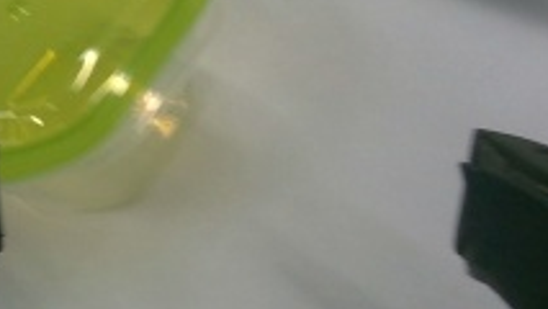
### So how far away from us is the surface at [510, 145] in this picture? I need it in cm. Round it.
approximately 9 cm

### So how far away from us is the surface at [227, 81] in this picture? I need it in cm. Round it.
approximately 20 cm

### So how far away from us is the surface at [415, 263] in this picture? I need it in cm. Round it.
approximately 16 cm

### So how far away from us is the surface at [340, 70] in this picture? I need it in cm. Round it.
approximately 19 cm

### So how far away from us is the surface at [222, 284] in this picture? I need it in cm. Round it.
approximately 17 cm

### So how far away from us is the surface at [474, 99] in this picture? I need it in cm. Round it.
approximately 18 cm

